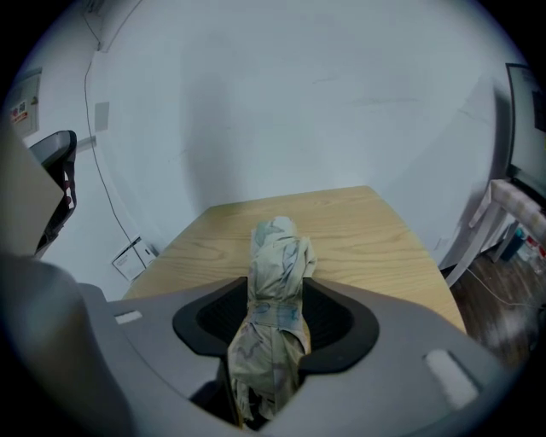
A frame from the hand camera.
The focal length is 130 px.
how far away is the point at column 226, row 217 from the point at column 361, row 189
Answer in cm.
Answer: About 41.7 cm apart.
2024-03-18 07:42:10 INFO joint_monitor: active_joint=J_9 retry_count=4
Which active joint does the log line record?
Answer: The log line records the active joint as J_9.
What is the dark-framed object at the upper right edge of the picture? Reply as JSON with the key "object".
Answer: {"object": "screen"}
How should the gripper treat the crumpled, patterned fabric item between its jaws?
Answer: Grip gently, avoid snagging the fabric
distance the point at column 233, row 268 and the table at column 358, row 222
Answer in cm.
Answer: Estimated: 25.1 cm.
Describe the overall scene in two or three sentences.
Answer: A gripper with black jaws holds a bundled, pale patterned fabric item in front of a light wooden tabletop. Behind it is a plain white wall with a dark cable running down on the left. Part of a screen and a cloth-covered piece of furniture show at the right edge.
How far apart are the point at column 235, row 169 and the point at column 205, row 210 in real space, point to point? Answer in cm.
Answer: About 23.6 cm apart.
